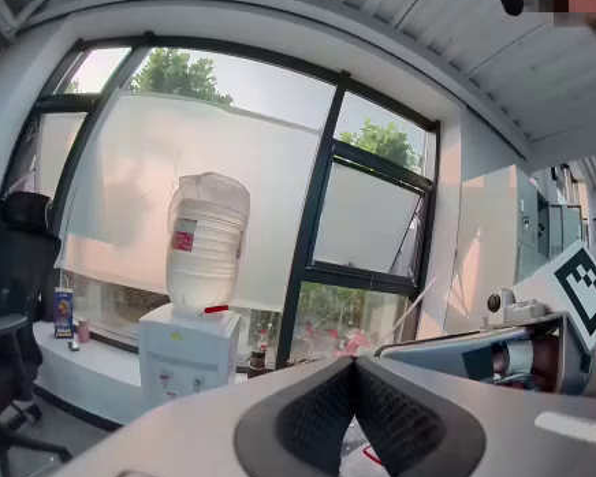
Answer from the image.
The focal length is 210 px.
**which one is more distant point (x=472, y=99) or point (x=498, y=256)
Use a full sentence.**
Between point (x=472, y=99) and point (x=498, y=256), the one lying at greater depth is point (x=472, y=99).

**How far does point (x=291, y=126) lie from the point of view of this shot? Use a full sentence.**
By my estimate, point (x=291, y=126) is 52.9 inches from the camera.

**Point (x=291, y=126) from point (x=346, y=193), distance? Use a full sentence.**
As the crow flies, point (x=291, y=126) to point (x=346, y=193) is 23.1 inches.

